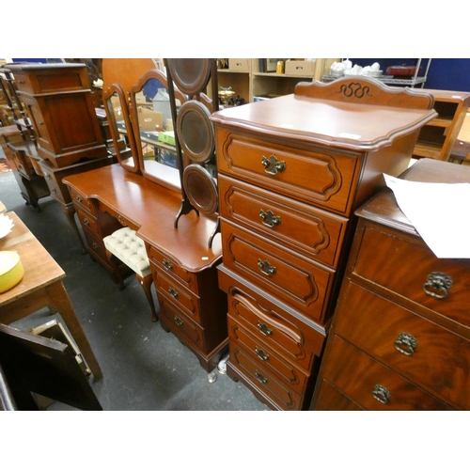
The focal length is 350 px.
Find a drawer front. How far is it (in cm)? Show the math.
Location: (290, 170)
Edges: (217, 149), (354, 185)
Span in pixels = √((354 - 217)² + (185 - 149)²) = 142 px
Real span ≈ 44.2 cm
Depth = focal length × real span / span in pixels = 350 × 44.2 / 142 = 108.9 cm
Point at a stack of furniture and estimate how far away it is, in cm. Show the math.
Location: (299, 218)
Edges: (251, 387), (341, 80)
Span in pixels = √((341 - 251)² + (387 - 80)²) = 320 px
Real span ≈ 110.3 cm
Depth = focal length × real span / span in pixels = 350 × 110.3 / 320 = 120.6 cm
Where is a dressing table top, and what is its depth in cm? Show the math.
Location: (153, 214)
Edges: (72, 175), (219, 258)
Span in pixels = √((219 - 72)² + (258 - 175)²) = 169 px
Real span ≈ 97.4 cm
Depth = focal length × real span / span in pixels = 350 × 97.4 / 169 = 201.7 cm
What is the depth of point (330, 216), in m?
1.05
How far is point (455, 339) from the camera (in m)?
0.95
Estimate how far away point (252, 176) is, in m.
1.18
